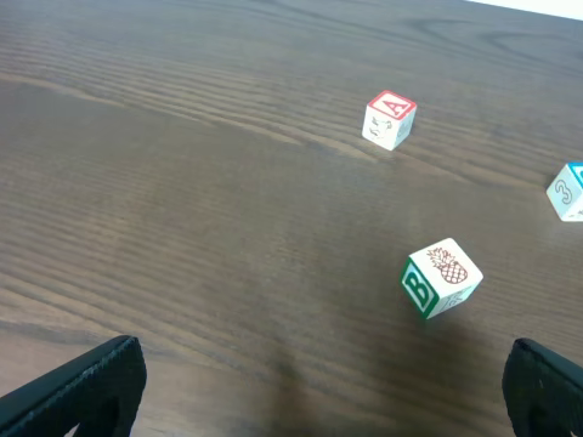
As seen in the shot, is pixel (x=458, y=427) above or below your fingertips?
below
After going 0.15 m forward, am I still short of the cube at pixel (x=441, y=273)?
nope
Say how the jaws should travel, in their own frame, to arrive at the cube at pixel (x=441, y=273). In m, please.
right: 0.065 m; down: 0.047 m; forward: 0.107 m
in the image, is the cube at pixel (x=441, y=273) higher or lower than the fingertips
higher
